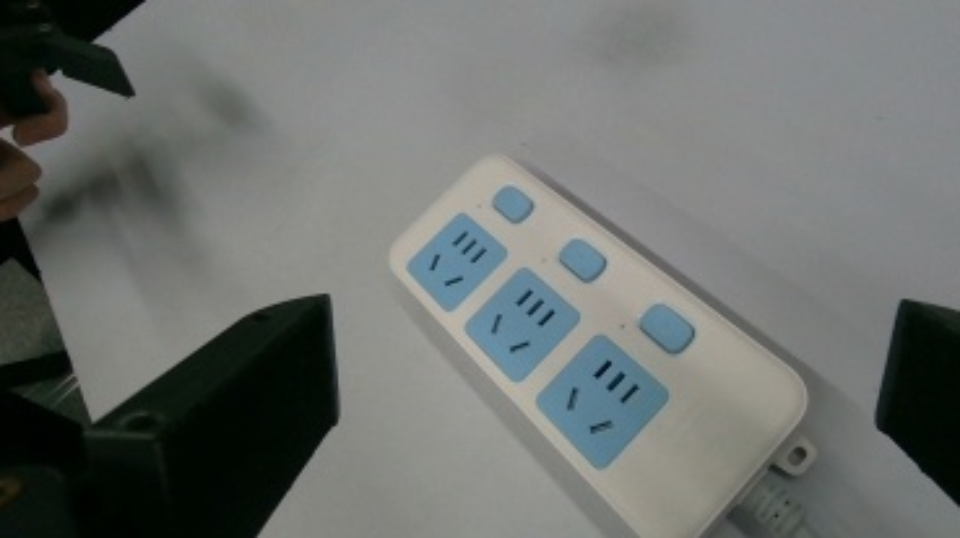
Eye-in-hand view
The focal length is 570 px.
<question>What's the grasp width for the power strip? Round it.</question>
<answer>3 inches</answer>
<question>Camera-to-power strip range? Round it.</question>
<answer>7 inches</answer>
